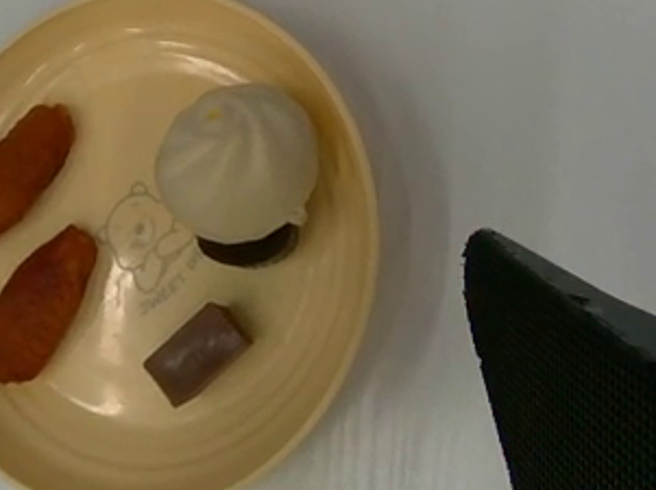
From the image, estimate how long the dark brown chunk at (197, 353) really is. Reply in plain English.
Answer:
Measured along its longest side, the dark brown chunk at (197, 353) is about 3.6 centimetres.
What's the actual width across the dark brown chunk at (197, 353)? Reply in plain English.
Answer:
To grasp the dark brown chunk at (197, 353), the gripper must open about 2.1 centimetres.
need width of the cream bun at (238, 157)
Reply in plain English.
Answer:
A grasp on the cream bun at (238, 157) requires a jaw opening of about 5.6 centimetres.
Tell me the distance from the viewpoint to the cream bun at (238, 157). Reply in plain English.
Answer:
The distance from the camera to the cream bun at (238, 157) is 28.2 centimetres.
